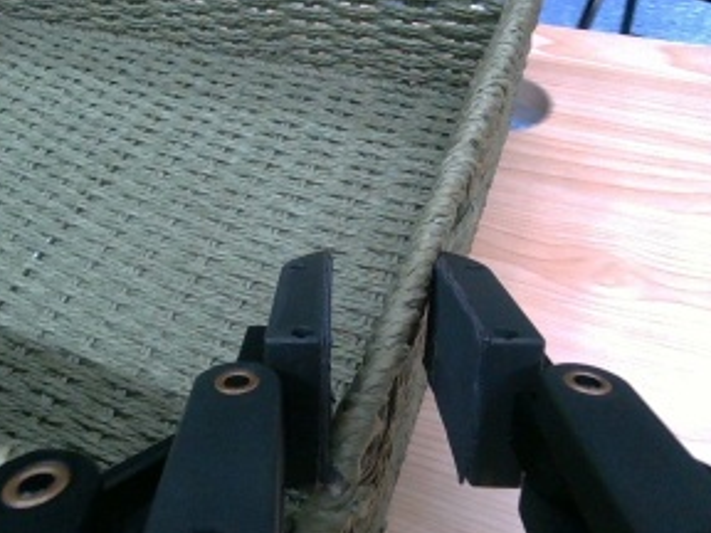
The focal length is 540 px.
The spot at pixel column 38, row 112 and the spot at pixel column 411, row 299: which is further from the camera?
spot at pixel column 38, row 112
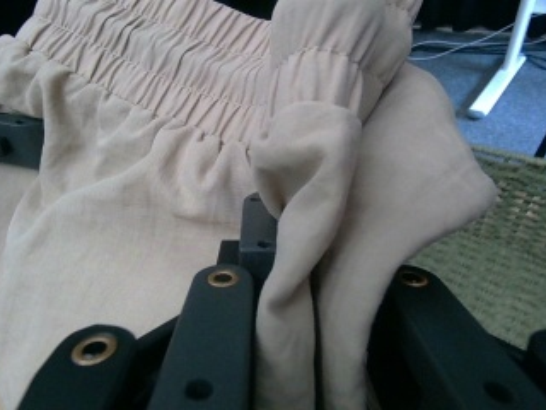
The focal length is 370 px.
The spot at pixel column 480, row 111 and the spot at pixel column 23, row 262: which is further from the camera?
spot at pixel column 480, row 111
